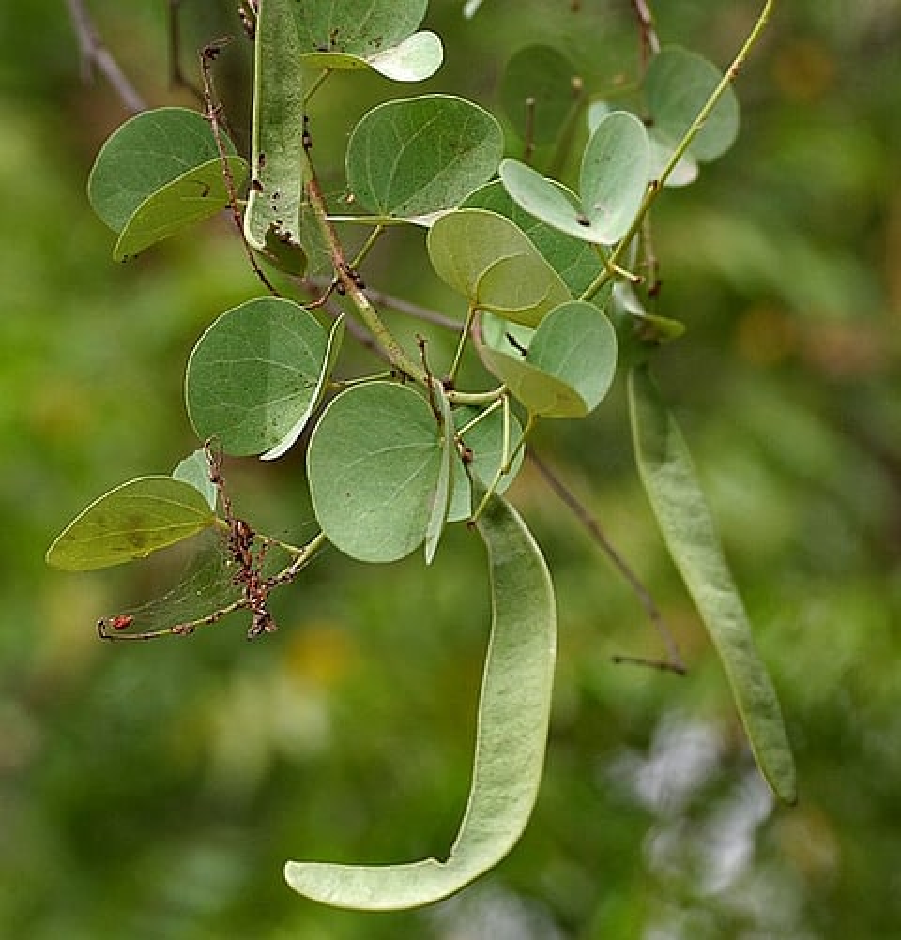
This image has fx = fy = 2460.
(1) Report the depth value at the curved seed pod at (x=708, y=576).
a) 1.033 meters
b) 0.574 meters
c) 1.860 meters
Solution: b
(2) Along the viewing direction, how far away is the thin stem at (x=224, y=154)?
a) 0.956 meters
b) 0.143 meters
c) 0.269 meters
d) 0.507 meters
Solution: d
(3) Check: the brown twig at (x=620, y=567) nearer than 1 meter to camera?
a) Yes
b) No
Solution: a
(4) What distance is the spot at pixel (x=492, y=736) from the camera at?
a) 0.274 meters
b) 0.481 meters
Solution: b
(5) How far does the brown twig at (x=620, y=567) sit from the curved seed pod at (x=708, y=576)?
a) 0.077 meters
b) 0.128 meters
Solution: b
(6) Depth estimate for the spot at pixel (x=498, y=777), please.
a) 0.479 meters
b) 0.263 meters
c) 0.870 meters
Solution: a
